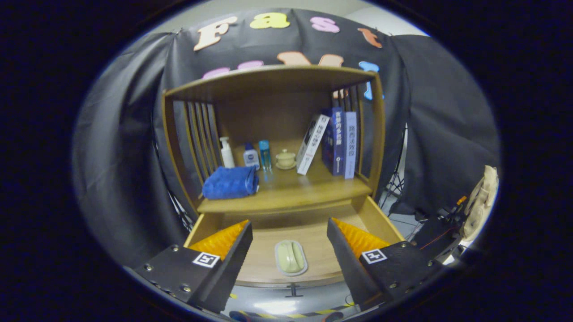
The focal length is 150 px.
From where the picture was taken, the whitish dish near x=291, y=257 is about 28.2 centimeters away.
From where the picture was taken, the white pump bottle near x=227, y=153 is about 56.1 centimeters away.
From where the picture was taken, the lidded cup near x=285, y=158 is about 58.2 centimeters away.
From where the picture was taken, the rolled blue towel near x=230, y=183 is about 40.9 centimeters away.
From where the picture was taken, the point at x=385, y=218 is about 30.1 centimeters away.
From where the picture was taken, the countertop near x=296, y=190 is about 44.8 centimeters away.
